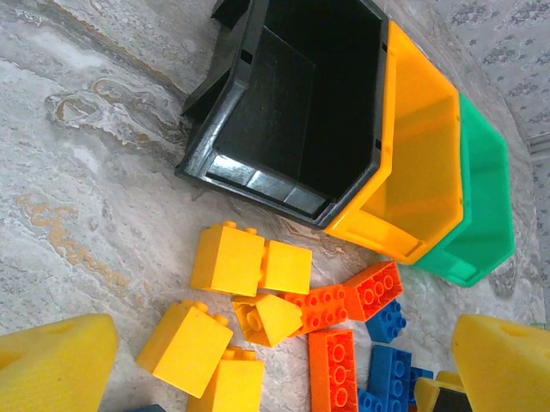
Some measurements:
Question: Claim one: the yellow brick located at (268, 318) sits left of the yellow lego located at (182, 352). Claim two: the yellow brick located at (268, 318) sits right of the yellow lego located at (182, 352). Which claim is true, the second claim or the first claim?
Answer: The second claim

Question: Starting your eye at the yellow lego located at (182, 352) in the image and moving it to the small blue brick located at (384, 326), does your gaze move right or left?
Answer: Right

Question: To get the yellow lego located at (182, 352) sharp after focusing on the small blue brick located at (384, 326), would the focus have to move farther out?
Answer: No

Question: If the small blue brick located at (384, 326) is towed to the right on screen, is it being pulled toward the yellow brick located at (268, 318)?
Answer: No

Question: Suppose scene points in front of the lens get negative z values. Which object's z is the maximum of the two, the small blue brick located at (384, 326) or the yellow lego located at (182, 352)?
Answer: The yellow lego

